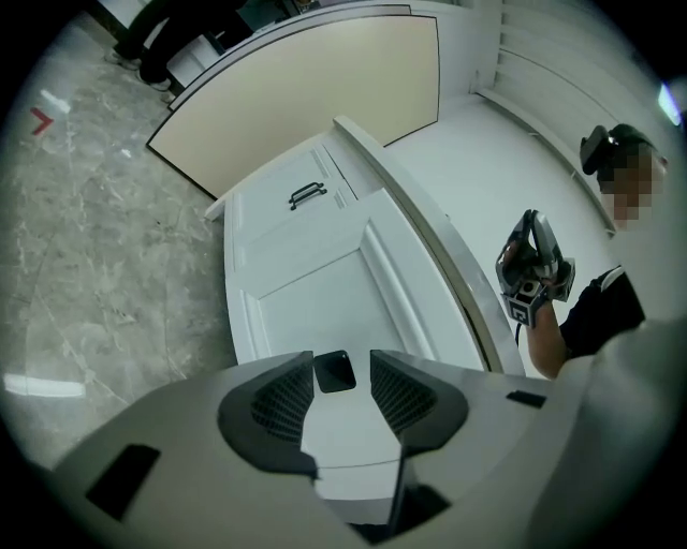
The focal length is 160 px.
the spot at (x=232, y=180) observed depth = 71.7 centimeters
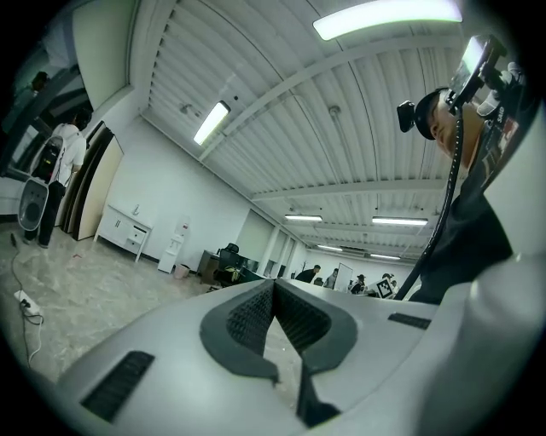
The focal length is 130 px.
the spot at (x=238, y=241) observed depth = 424.5 centimeters
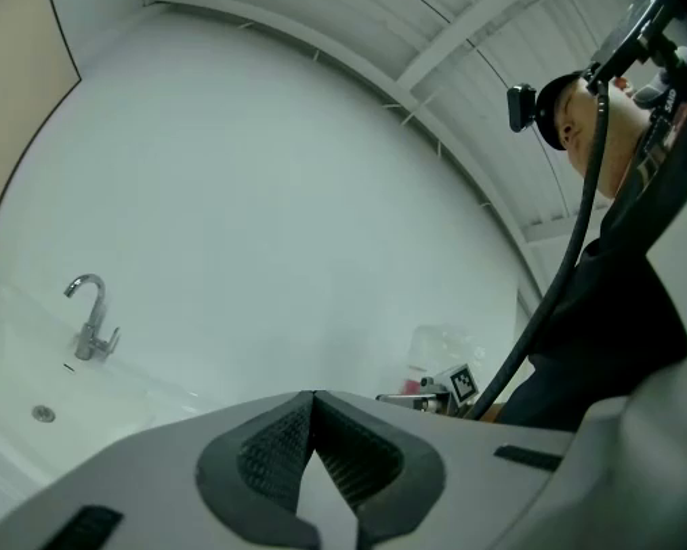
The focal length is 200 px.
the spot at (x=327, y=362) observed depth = 74.0 centimeters
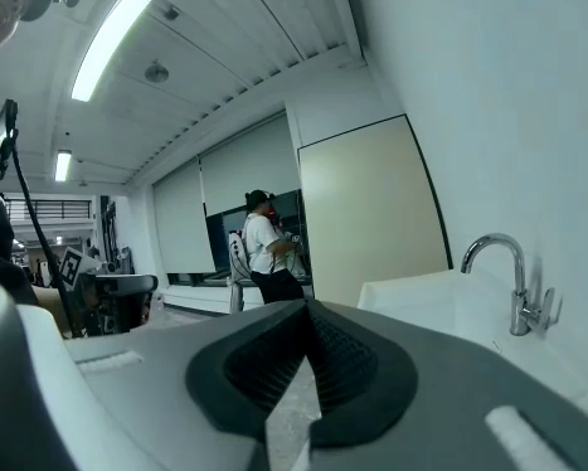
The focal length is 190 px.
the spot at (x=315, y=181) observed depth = 140.2 centimeters
